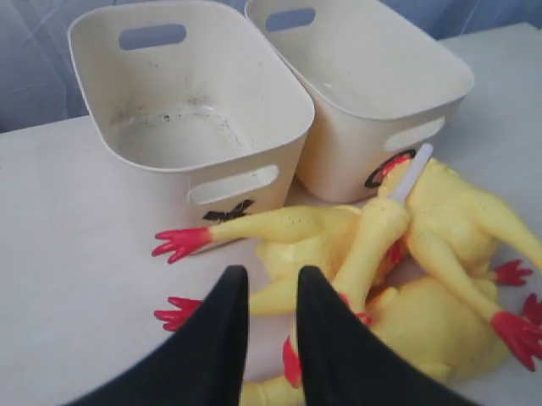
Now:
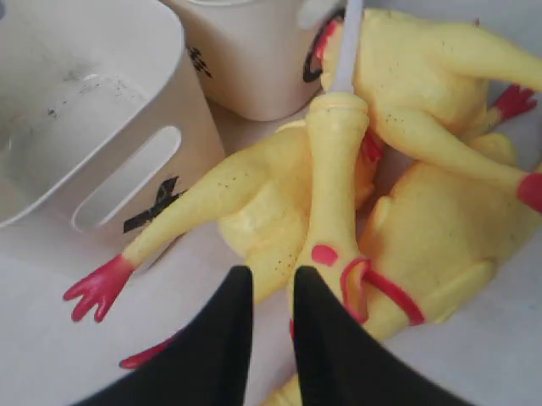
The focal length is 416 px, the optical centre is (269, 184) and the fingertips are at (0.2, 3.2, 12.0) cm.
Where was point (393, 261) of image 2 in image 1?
[382, 332]
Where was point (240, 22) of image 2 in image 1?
[349, 128]
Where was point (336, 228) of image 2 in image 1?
[355, 287]
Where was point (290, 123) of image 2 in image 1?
[347, 207]
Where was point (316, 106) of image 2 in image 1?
[374, 203]
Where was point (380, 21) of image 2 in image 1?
[439, 170]
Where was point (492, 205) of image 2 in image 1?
[469, 328]
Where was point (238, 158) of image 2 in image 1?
[307, 209]
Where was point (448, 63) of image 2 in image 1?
[477, 217]
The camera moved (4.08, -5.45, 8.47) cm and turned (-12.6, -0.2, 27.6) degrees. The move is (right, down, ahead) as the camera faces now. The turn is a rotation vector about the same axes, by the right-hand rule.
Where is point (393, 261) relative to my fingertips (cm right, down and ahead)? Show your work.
Match in image 1: (382, 332)
Lens distortion: small
With the camera's turn undone = (382, 332) rotated by (12.6, 0.2, -27.6) degrees = (412, 173)
Disparity in y = 173 − 261 = -88 px
Pixels from centre = 173 − 184 = -11 px
Depth = (focal length × move down − pixels from centre × move ahead) / disparity = (416 × (-5.45) − (-11) × 8.47) / (-88) = (-2267.2 − (-93.17)) / (-88) = -2174.03 / (-88) = 24.7 cm
Right of the camera = (x − centre x) × depth / focal length = (393 − 269) × 24.7 / 416 = 7.4 cm
Down from the camera = (y − centre y) × depth / focal length = (261 − 184) × 24.7 / 416 = 4.6 cm
From the fingertips = (right, down, depth) − fingertips = (7.4, 4.6, 24.7) − (0.2, 3.2, 12.0) = (7.2, 1.4, 12.7) cm
Between the fingers? no
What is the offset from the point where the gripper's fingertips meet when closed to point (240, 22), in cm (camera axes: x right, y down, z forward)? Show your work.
Match in image 1: (349, 128)
Lens distortion: small
With the camera's turn undone = (349, 128) rotated by (12.6, 0.2, -27.6) degrees = (296, 0)
Disparity in x = 296 − 240 = 56 px
Pixels from centre = 296 − 269 = 27 px
Depth = (focal length × move right − pixels from centre × move ahead) / disparity = (416 × 4.08 − 27 × 8.47) / 56 = (1697.28 − 228.69) / 56 = 1468.59 / 56 = 26.2 cm
Right of the camera = (x − centre x) × depth / focal length = (240 − 269) × 26.2 / 416 = -1.8 cm
Down from the camera = (y − centre y) × depth / focal length = (22 − 184) × 26.2 / 416 = -10.2 cm
From the fingertips = (right, down, depth) − fingertips = (-1.8, -10.2, 26.2) − (0.2, 3.2, 12.0) = (-2.0, -13.4, 14.2) cm
Between the fingers? no
